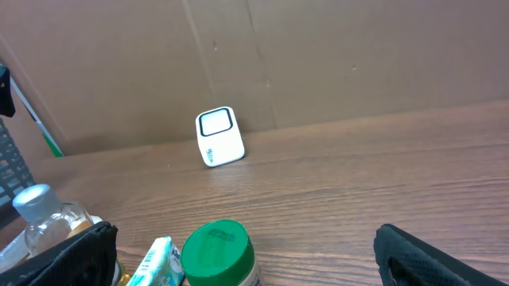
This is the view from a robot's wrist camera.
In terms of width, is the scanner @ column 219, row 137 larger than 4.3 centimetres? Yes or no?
Yes.
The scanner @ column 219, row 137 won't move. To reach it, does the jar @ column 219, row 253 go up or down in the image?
Up.
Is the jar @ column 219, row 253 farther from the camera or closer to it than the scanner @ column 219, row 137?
Closer.
